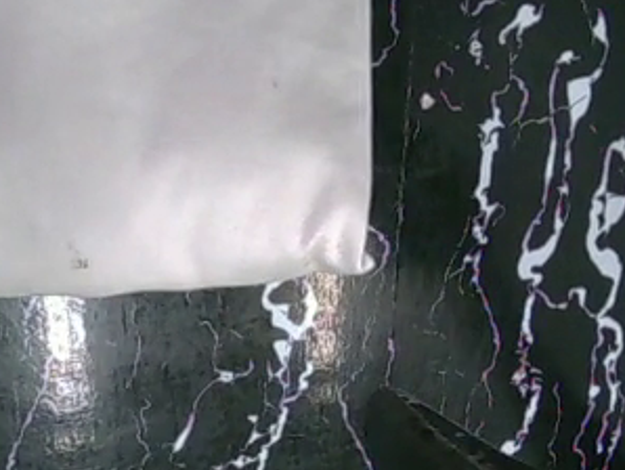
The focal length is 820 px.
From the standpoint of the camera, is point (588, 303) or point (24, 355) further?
point (588, 303)

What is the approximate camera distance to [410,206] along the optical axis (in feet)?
1.188

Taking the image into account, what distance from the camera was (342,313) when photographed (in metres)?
0.360

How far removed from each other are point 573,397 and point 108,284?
286 mm

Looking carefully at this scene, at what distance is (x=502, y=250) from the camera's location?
39.3 cm

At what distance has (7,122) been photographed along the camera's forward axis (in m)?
0.221

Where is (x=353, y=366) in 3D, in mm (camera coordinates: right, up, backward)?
(18, -59, -370)

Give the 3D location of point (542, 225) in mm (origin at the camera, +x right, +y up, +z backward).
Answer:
(104, 3, -399)

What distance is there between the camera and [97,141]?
229 mm

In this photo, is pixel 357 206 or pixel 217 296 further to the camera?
pixel 217 296

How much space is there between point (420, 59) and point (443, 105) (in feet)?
0.075

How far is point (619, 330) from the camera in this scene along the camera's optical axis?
0.443 metres

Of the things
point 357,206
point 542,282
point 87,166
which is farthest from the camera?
point 542,282

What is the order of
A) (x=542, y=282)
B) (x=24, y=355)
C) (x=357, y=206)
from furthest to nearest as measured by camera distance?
(x=542, y=282)
(x=24, y=355)
(x=357, y=206)

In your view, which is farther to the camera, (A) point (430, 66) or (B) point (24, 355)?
(A) point (430, 66)

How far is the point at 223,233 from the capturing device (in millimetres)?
245

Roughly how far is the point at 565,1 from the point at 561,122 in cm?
5.1

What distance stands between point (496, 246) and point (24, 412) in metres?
0.222

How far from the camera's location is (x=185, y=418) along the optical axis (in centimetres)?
33.6

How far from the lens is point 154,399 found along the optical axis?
327 millimetres

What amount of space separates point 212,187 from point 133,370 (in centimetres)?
11.2

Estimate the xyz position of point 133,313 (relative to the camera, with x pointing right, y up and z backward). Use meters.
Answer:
(-0.070, -0.031, -0.313)

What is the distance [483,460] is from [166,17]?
174mm
